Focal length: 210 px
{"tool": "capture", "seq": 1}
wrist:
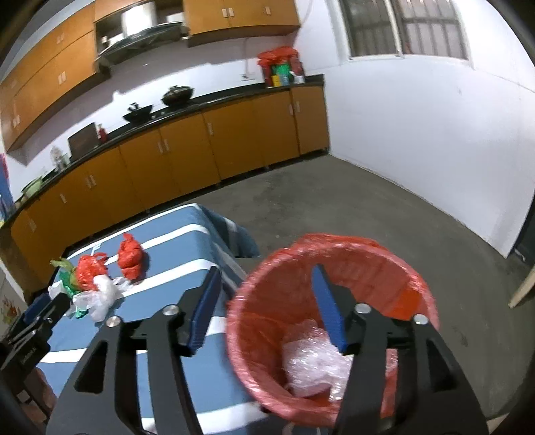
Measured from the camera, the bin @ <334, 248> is 0.321 m away.
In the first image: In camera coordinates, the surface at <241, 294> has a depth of 0.275 m.
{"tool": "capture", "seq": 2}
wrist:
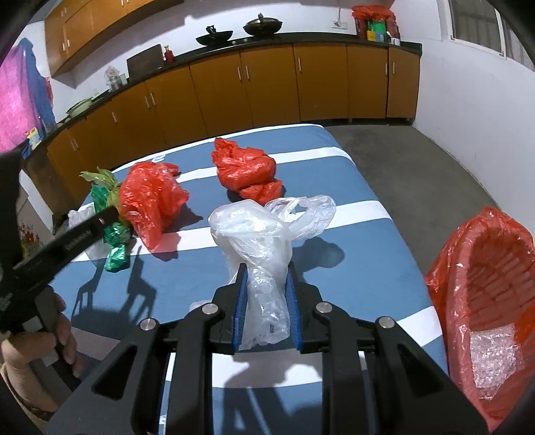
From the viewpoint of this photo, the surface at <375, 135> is 1.381 m away.
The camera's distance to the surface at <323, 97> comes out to 1.373 m.
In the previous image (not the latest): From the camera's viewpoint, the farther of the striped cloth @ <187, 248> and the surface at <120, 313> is the striped cloth @ <187, 248>.
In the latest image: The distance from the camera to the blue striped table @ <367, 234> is 0.179 m.
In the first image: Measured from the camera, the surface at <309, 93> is 1.647 m away.
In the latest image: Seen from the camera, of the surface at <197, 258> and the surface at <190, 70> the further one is the surface at <190, 70>.
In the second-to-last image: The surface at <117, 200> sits 1.468 m from the camera.
